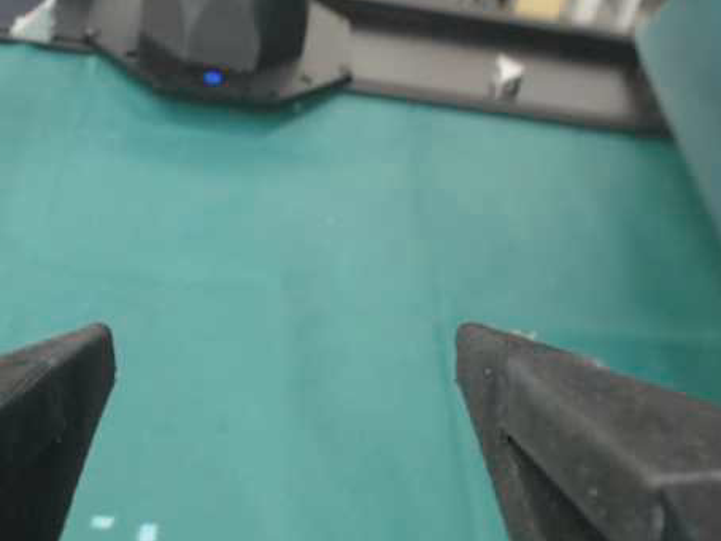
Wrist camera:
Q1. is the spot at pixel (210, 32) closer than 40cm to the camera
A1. no

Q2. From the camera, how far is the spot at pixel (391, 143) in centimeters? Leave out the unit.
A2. 72.9

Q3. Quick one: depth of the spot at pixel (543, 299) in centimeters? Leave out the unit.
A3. 63.8

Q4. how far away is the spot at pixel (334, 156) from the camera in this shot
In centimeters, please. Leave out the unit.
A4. 70.2

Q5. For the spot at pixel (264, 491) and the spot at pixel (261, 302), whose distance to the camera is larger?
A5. spot at pixel (261, 302)

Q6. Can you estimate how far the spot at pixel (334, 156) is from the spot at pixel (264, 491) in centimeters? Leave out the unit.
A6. 29.2

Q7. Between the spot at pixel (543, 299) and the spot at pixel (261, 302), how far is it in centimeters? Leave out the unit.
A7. 17.9

